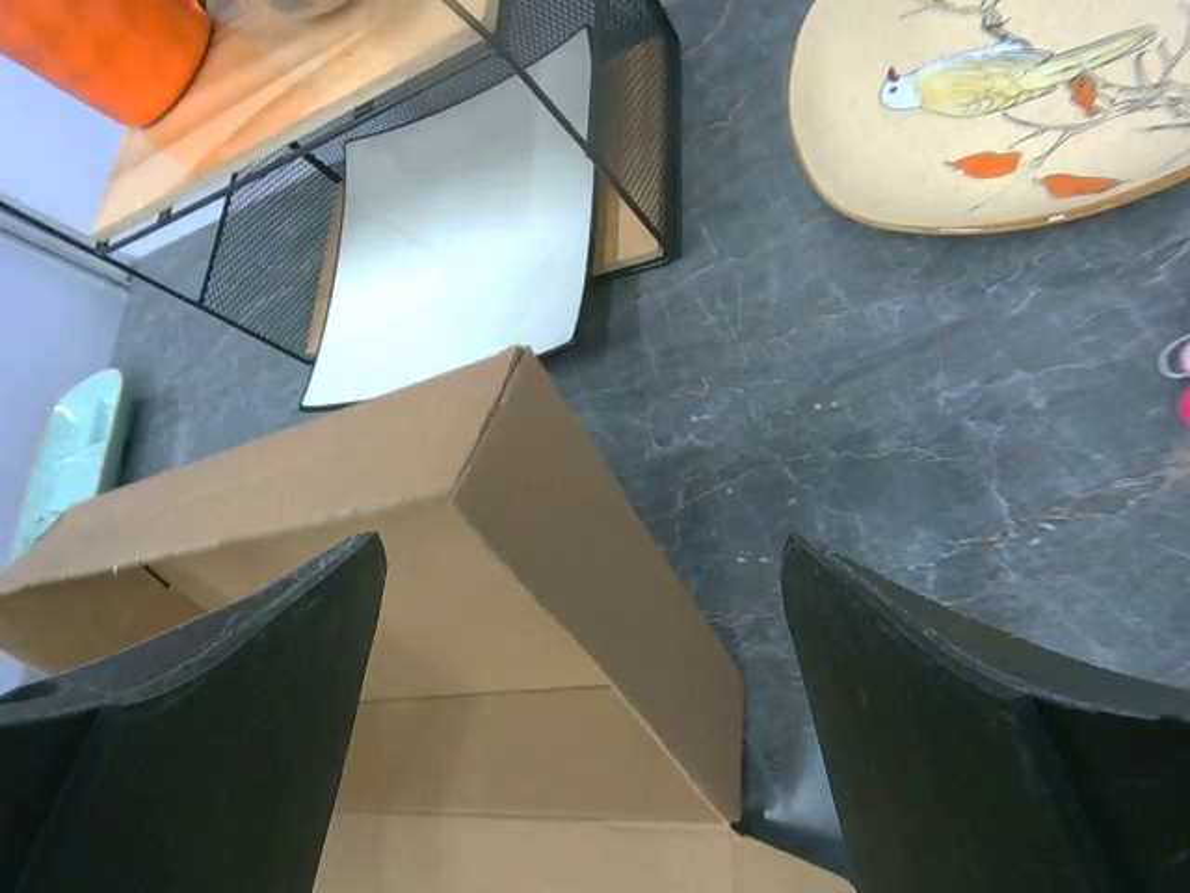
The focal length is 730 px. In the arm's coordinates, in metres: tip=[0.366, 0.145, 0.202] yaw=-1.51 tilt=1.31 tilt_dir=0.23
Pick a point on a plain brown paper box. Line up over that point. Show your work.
Plain brown paper box: pixel (551, 720)
Where the gripper would land: (828, 649)
Error right in the image ≈ -0.128 m
Error up in the image ≈ -0.024 m
Image right, in the arm's axes = (cos(yaw), sin(yaw)) = (cos(-1.51), sin(-1.51)) = (0.061, -0.998)
Image up, in the arm's axes = (-sin(yaw), cos(yaw)) = (0.998, 0.061)
Move = error right · image right + error up · image up = -0.128 · (0.061, -0.998) + (-0.024) · (0.998, 0.061) = (-0.032, 0.126) m
Target = tip + move = (0.366, 0.145) + (-0.032, 0.126) = (0.334, 0.271) m
Distance to move = √((-0.032)² + 0.126²) = 0.130 m
Lined up before the move (within 0.02 m)? 0.130 ≥ 0.02, so no
